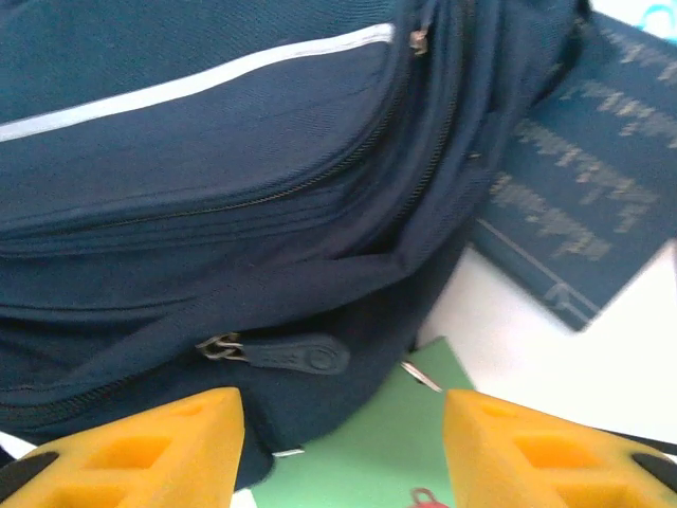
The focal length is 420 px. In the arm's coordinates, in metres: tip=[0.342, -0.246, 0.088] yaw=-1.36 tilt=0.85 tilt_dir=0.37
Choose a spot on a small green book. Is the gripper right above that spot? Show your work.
Small green book: pixel (381, 446)
Where the gripper would land: (373, 413)
Error right in the image ~ 0.003 m
Error up in the image ~ -0.011 m
Image right, in the arm's axes = (cos(yaw), sin(yaw)) = (cos(-1.36), sin(-1.36)) = (0.209, -0.978)
Image up, in the arm's axes = (-sin(yaw), cos(yaw)) = (0.978, 0.209)
Move = error right * image right + error up * image up = 0.003 * (0.209, -0.978) + (-0.011) * (0.978, 0.209) = (-0.010, -0.005) m
Target = tip + move = (0.342, -0.246) + (-0.010, -0.005) = (0.332, -0.251) m
Distance to move = sqrt((-0.010)**2 + (-0.005)**2) = 0.011 m
Lined up (within 0.02 m)? 0.011 < 0.02, so yes
